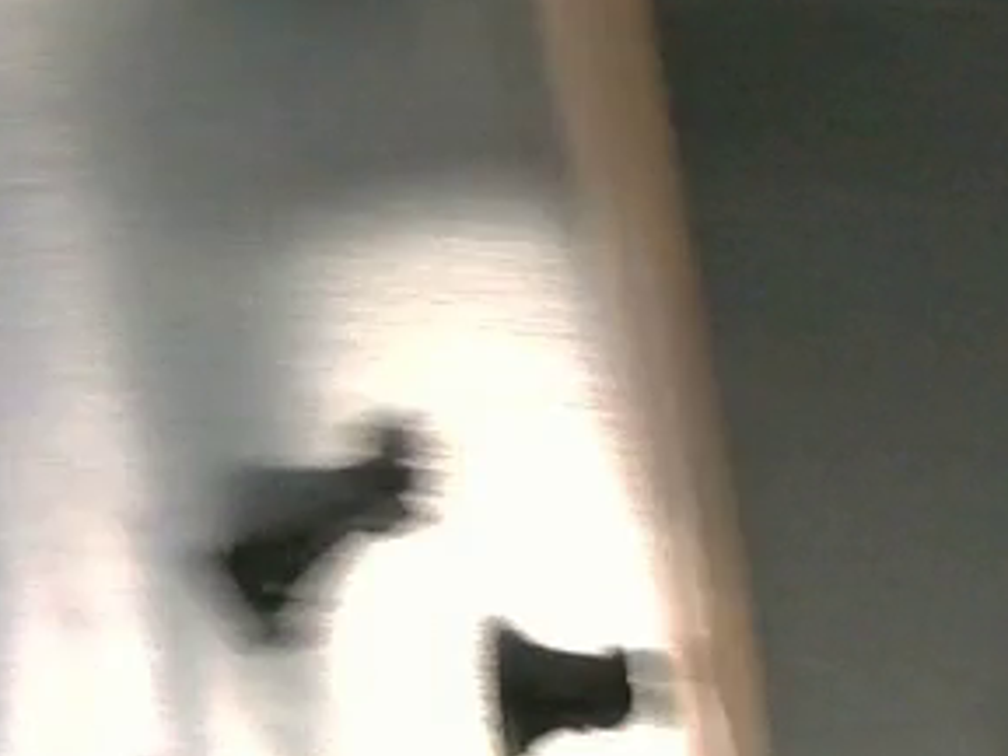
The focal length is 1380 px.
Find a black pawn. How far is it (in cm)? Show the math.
Location: (558, 691)
Edge pixels: (498, 695), (630, 677)
Size in the image = √((630 - 498)² + (695 - 677)²) = 133 px
True size ≈ 1.8 cm
Distance = focal length · true size / size in the image = 1380 · 1.8 / 133 = 18.7 cm
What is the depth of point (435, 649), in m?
0.188
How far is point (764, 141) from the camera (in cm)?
18.5
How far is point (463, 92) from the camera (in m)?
0.178
